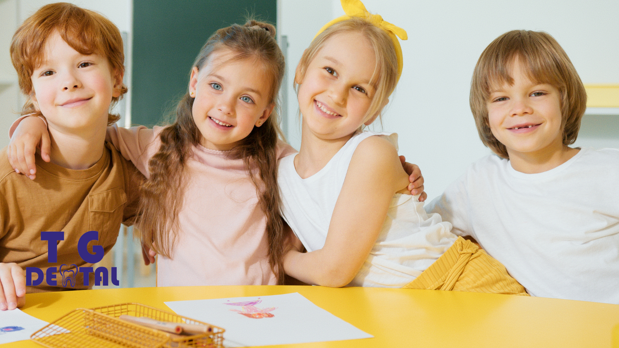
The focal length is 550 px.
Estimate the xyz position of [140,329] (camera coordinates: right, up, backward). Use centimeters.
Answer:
(-18, -17, -59)

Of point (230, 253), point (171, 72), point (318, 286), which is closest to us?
point (318, 286)

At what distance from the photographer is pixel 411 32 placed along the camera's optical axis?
277 centimetres

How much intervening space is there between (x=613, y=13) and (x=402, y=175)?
5.43ft

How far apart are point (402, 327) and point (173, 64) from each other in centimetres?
190

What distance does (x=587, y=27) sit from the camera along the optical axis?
233 centimetres

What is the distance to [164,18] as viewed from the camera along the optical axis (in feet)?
7.71

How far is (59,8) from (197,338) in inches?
32.7

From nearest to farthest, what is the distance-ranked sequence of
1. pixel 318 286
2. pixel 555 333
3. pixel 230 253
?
pixel 555 333
pixel 318 286
pixel 230 253

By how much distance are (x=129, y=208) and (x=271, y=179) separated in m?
0.34

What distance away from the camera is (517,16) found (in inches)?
98.0

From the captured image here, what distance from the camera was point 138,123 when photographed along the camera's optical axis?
235 cm

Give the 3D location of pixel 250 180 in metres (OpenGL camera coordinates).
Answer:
(-0.14, -0.01, -1.27)

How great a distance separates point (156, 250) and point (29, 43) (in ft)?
1.63

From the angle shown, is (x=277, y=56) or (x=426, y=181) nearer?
(x=277, y=56)

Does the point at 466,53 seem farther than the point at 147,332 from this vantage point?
Yes

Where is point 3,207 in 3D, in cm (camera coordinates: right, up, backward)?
(-59, -6, -104)

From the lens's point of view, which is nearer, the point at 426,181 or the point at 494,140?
the point at 494,140

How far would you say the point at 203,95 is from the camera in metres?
1.23

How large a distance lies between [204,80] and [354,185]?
0.44 metres

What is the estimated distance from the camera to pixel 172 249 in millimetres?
1198

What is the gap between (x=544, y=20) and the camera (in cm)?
242

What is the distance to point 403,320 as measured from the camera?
78 centimetres
